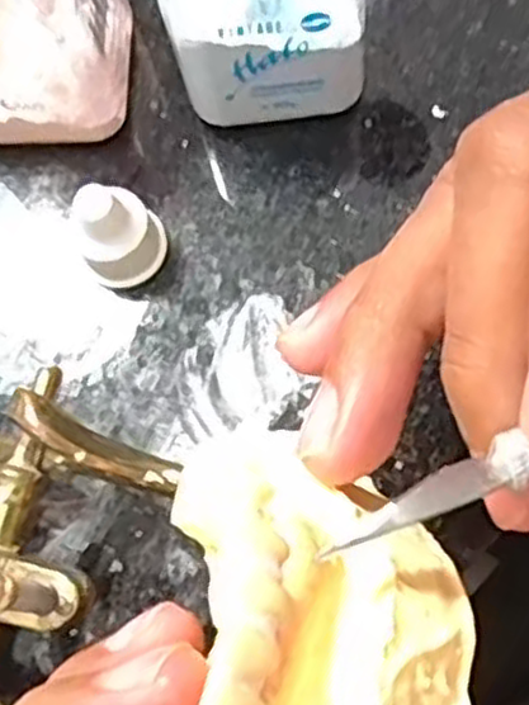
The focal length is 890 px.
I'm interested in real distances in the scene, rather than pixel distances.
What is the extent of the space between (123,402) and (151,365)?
0.40 inches

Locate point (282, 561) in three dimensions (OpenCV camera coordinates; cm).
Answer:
(0.2, 2.6, 11.2)

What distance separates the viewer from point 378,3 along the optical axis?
0.710 ft

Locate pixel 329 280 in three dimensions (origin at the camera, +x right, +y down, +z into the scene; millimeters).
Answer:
(15, -17, 201)

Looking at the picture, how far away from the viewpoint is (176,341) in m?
0.20

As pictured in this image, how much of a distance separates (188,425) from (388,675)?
9.7 cm

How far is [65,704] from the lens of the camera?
0.12 metres

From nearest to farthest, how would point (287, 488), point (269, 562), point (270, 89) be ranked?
point (269, 562) → point (287, 488) → point (270, 89)

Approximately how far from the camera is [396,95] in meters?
0.21

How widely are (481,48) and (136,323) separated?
0.350ft

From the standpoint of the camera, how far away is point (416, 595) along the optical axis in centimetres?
11.6

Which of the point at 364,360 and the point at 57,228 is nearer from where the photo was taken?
the point at 364,360

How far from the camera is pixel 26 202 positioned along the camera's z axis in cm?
21.3

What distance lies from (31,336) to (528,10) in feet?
0.47

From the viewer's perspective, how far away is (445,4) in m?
0.21

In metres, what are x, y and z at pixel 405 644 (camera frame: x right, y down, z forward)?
(0.018, 0.036, 0.110)

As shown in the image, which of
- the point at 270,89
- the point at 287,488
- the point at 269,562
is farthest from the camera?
the point at 270,89

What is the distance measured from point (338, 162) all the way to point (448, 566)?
11.2 centimetres

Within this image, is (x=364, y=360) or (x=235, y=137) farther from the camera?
(x=235, y=137)

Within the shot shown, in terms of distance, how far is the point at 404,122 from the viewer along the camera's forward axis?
20.8 cm

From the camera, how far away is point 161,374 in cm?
19.9

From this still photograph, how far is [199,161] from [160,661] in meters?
0.13

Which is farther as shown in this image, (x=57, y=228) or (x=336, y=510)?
(x=57, y=228)
